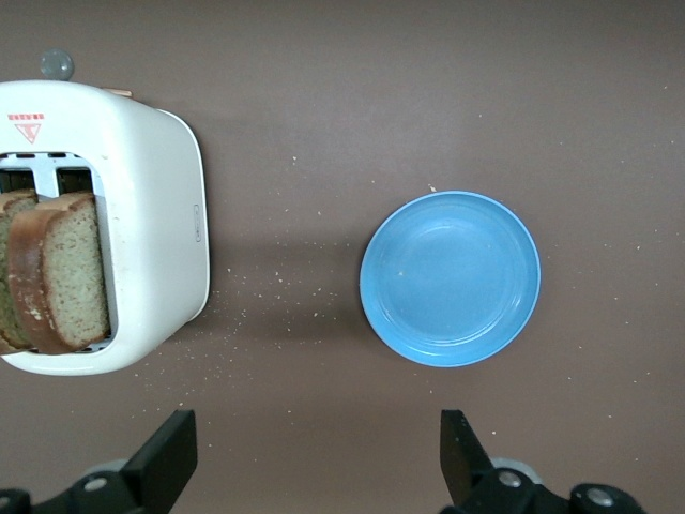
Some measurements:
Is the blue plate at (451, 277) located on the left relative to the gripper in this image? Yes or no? no
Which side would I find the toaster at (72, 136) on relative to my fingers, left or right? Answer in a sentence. Relative to the end effector, the toaster at (72, 136) falls on the left.
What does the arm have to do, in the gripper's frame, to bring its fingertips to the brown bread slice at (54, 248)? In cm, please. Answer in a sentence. The hand-frame displacement from the fingertips to the brown bread slice at (54, 248) is 17.2 centimeters left, 6.2 centimeters up and 9.8 centimeters forward.
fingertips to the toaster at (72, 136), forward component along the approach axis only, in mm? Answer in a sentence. Projected onto the approach axis, the distance from the fingertips to the toaster at (72, 136) comes to 136 millimeters.
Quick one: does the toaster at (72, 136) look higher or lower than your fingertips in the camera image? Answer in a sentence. The toaster at (72, 136) is higher in the camera image.
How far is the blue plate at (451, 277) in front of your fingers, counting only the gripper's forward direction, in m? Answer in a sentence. To be level with the blue plate at (451, 277), the gripper must still advance 0.310 meters.
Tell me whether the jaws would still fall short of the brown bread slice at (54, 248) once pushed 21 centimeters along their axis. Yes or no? no
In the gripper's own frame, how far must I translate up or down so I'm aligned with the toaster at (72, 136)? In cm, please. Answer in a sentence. For the arm to point straight at the toaster at (72, 136), its up/down shift in the end effector's frame is 13.8 centimeters up.
